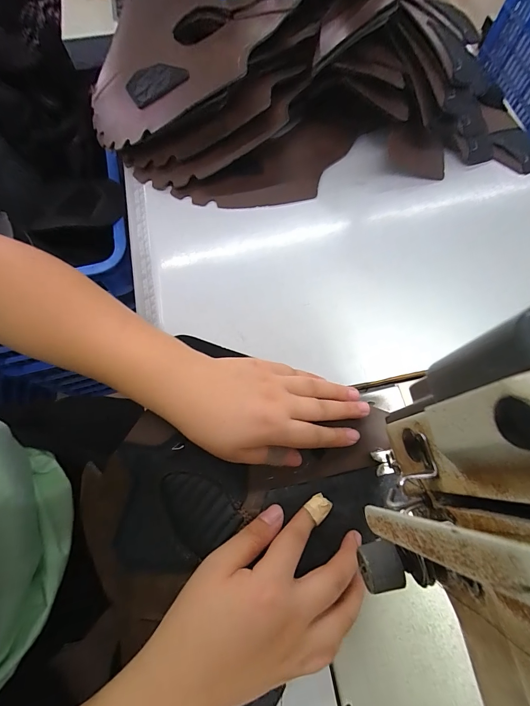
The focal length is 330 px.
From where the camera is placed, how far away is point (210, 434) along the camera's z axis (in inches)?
9.88

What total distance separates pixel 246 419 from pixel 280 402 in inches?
1.26

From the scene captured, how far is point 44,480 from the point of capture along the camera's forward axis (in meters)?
0.390

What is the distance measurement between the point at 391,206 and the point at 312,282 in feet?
0.477

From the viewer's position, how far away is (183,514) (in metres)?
0.276

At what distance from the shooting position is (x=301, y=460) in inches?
10.82

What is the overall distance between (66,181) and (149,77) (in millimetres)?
252

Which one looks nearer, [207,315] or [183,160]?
[183,160]

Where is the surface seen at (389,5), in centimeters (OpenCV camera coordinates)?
(11.2, -31.4, 29.0)

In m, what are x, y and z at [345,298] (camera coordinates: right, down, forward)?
(0.128, -0.086, 0.511)

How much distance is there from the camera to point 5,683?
13.11 inches

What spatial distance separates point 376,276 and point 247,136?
252 millimetres

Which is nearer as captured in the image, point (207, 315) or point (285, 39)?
point (285, 39)

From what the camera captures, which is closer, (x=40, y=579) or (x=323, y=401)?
(x=323, y=401)

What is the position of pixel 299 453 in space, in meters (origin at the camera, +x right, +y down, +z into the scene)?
(0.030, 0.084, 0.275)

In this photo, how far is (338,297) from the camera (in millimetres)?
510

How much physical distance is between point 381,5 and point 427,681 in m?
0.558

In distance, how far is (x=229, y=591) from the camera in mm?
208

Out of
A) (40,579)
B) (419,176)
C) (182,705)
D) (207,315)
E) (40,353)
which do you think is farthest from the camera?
(207,315)

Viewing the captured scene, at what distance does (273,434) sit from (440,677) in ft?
0.693

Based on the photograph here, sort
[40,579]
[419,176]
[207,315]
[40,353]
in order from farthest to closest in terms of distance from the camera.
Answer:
[207,315]
[419,176]
[40,579]
[40,353]

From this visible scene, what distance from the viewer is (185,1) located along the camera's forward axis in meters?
0.363

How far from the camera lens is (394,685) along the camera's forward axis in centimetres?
23.7
